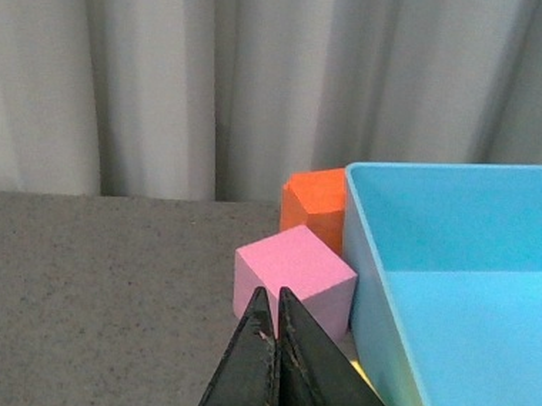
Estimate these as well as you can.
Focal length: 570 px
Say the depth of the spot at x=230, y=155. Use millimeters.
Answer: That's 566 mm.
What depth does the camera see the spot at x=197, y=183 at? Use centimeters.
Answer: Somewhere near 53.8 cm.
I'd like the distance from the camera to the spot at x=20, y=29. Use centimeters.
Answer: It's 42.5 cm away.
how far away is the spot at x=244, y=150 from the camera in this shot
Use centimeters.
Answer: Somewhere near 56.3 cm.
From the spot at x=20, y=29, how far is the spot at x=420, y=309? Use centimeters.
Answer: Roughly 37.7 cm.
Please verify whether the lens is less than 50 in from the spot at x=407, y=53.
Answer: yes
